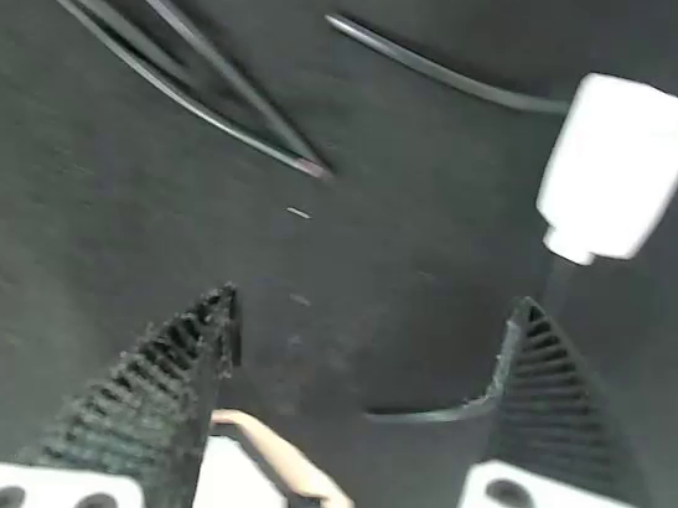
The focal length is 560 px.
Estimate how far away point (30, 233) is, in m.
0.22
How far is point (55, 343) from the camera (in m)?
0.24
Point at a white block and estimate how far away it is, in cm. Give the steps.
Pixel: (616, 162)
Edge pixels: (578, 262), (649, 85)
Span in pixels = sqrt((649 - 578)^2 + (262 - 85)^2) = 191 px
Real span ≈ 6.5 cm
Distance from the camera = focal length * real span / span in pixels = 560 * 6.5 / 191 = 19.1 cm
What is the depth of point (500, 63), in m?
0.18
